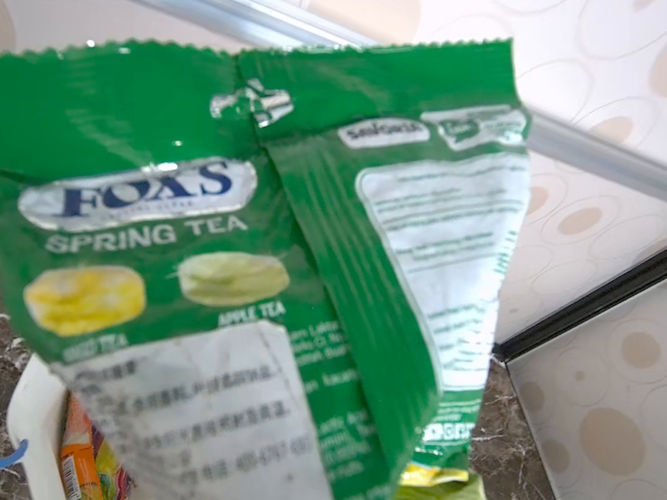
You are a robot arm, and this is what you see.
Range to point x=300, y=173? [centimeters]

It's 8.0 cm away.

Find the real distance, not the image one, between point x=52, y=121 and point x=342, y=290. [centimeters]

Roughly 5.8 cm in a straight line.

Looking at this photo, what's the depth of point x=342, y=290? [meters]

Looks like 0.072 m.

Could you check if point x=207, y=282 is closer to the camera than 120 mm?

Yes

